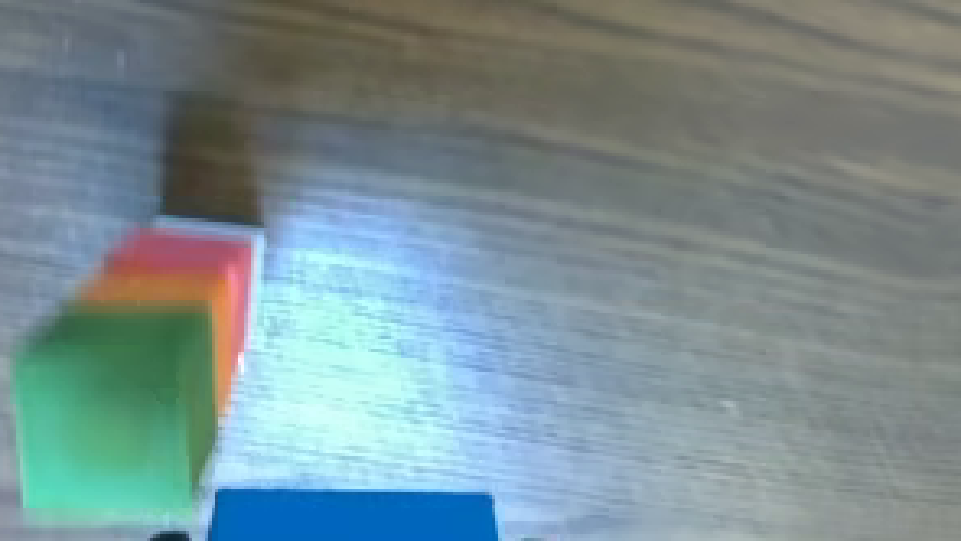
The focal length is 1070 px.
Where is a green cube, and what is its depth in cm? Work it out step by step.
Location: (112, 369)
Edges: (115, 307), (115, 516)
Span in pixels = 516 - 307 = 209 px
Physical span: about 3.2 cm
Depth = focal length * physical span / span in pixels = 1070 * 3.2 / 209 = 16.4 cm
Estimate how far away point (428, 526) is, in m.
0.100
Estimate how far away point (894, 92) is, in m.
0.243
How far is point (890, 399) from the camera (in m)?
0.258
